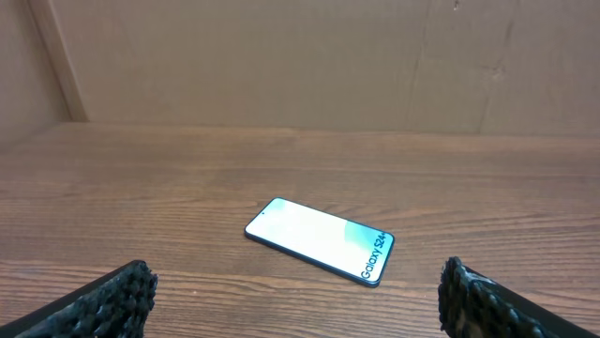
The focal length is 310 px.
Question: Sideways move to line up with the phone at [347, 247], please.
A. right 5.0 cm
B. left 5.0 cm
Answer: A.

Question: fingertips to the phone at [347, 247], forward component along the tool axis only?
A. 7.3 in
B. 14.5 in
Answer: A.

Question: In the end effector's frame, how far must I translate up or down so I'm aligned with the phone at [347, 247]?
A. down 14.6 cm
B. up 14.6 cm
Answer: A.

